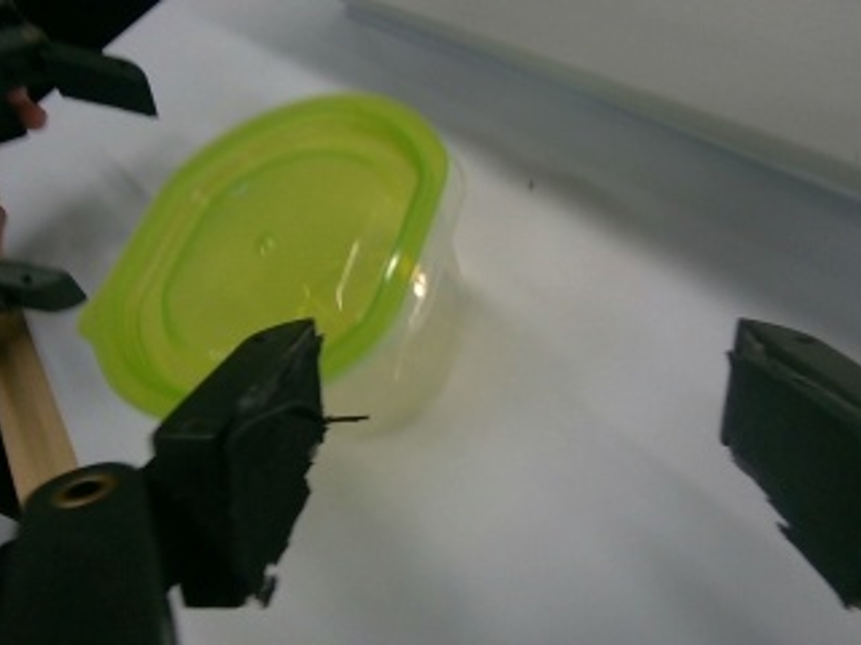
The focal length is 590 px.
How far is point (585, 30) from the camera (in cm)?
22.3
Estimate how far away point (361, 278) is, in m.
0.147
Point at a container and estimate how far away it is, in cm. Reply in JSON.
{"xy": [294, 243], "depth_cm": 16.0}
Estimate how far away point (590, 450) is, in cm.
16.4
